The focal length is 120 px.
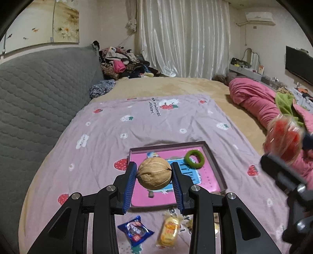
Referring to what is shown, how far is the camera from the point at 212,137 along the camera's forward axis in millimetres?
519

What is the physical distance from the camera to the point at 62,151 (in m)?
0.45

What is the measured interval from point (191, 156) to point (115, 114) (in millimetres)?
499

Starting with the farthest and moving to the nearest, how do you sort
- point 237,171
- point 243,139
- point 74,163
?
1. point 243,139
2. point 74,163
3. point 237,171

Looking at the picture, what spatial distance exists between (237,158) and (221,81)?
1.45 meters

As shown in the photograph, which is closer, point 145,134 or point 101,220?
point 101,220

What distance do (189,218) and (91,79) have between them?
1.38 metres

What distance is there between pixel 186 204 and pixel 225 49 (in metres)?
3.37

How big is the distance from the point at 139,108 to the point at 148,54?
193.6 cm

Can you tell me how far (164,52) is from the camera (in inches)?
79.04

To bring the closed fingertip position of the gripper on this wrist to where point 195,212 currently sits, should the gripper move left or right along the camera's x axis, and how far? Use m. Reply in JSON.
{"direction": "right", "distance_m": 0.025}

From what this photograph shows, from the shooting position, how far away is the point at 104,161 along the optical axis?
436 mm

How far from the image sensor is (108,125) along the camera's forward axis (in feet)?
1.99

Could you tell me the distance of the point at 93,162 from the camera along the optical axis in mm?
425

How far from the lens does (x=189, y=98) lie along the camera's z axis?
2.804 ft

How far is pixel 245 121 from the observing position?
0.63m

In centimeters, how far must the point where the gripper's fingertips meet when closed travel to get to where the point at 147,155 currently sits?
28.0

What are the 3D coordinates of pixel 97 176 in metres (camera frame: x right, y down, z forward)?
(-0.204, 0.154, 0.379)

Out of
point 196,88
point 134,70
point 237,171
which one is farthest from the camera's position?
point 134,70

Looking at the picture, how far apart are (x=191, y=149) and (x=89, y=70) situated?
1263 millimetres

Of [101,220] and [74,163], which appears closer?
[101,220]

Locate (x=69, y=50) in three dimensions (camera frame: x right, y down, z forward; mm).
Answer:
(-822, -800, 728)

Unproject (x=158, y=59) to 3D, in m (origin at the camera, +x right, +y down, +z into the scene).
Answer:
(0.080, -1.480, 2.060)

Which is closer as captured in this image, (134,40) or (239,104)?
(239,104)

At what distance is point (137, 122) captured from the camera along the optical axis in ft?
2.04

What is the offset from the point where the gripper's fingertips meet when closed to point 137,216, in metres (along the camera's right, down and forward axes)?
(-0.048, 0.195, 0.149)

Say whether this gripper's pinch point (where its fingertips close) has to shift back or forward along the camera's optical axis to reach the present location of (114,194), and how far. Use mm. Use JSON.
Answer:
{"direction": "back", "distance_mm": 58}
